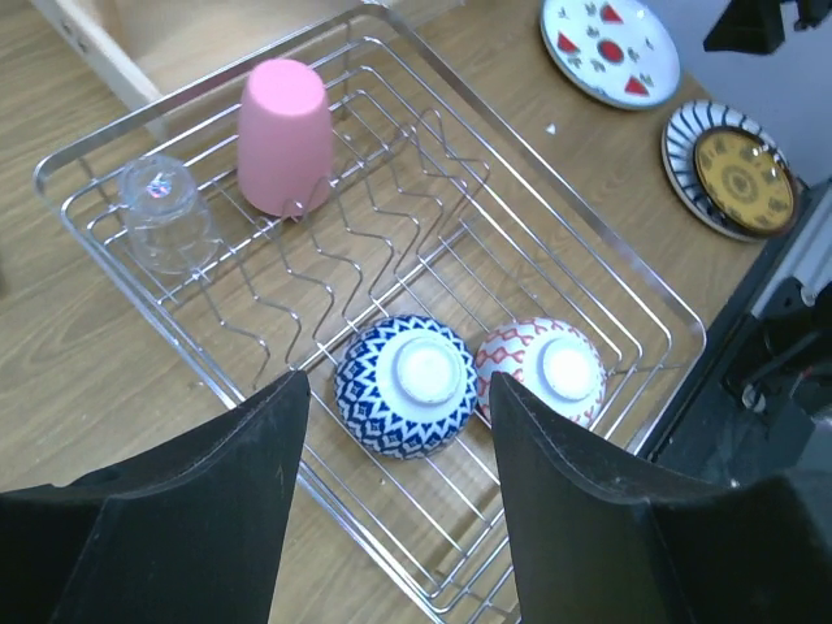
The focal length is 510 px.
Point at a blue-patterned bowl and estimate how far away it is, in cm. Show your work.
Position in the image: (406, 377)
Edge pixels: (355, 437), (457, 335)
Span in pixels = sqrt((457 - 355)**2 + (437 - 335)**2) = 144 px
True span ~ 10.9 cm
Distance = focal length * true span / span in pixels = 510 * 10.9 / 144 = 38.6 cm
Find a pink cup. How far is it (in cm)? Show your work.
Position in the image: (284, 143)
Edge pixels: (285, 60), (285, 216)
Span in pixels = 216 - 60 = 156 px
True span ~ 12.0 cm
Distance = focal length * true span / span in pixels = 510 * 12.0 / 156 = 39.2 cm
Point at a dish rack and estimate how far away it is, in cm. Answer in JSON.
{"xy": [449, 224], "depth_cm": 50.8}
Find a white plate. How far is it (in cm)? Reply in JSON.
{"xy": [614, 48], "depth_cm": 66.1}
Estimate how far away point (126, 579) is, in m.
0.060
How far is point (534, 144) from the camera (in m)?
0.576
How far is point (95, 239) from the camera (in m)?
0.409
